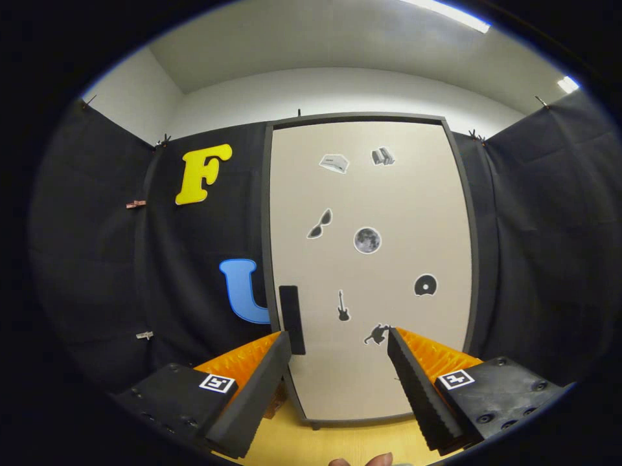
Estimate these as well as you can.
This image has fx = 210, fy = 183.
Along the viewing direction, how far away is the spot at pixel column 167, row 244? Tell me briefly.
81.7 cm, roughly.
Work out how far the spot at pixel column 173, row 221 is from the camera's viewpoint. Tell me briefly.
Somewhere near 84.9 cm.
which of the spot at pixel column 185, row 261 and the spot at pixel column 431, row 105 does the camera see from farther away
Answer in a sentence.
I'd go with the spot at pixel column 431, row 105.
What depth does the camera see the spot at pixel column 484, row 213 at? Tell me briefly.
Maybe 86.1 cm.
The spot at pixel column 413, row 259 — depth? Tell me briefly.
30.7 cm, roughly.
